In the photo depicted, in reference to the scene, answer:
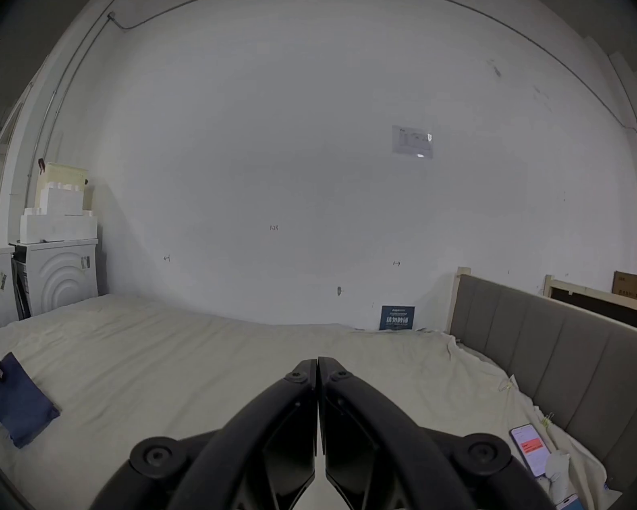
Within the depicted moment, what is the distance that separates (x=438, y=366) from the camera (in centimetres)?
66.1

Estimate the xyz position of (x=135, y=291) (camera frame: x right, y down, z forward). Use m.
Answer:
(-1.183, 0.225, 1.162)

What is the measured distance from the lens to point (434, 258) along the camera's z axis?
1.061 meters

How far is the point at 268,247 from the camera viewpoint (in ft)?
3.605

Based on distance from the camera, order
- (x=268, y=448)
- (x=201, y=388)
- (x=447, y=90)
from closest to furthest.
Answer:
(x=268, y=448) < (x=201, y=388) < (x=447, y=90)

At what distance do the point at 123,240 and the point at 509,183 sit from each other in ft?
7.994

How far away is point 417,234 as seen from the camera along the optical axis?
105.9 cm

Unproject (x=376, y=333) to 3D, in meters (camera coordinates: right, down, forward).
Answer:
(0.265, 0.359, 0.987)

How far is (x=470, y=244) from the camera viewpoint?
1.046 metres

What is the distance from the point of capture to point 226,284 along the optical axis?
1.121 m

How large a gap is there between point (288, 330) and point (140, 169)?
1.348m

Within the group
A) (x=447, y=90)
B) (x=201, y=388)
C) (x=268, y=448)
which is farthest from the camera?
(x=447, y=90)

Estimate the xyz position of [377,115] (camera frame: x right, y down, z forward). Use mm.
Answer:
(302, -724, 1027)

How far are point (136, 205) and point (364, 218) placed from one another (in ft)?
4.505

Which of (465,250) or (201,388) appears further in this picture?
(465,250)

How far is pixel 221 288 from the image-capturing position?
3.689 feet

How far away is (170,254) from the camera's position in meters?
1.133

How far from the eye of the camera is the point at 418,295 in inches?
42.40

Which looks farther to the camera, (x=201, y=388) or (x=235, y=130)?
(x=235, y=130)

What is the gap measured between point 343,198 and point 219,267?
2.346 ft

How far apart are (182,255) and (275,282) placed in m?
0.556

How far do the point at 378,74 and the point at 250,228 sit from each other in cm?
111.6

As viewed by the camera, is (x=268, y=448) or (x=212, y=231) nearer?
(x=268, y=448)
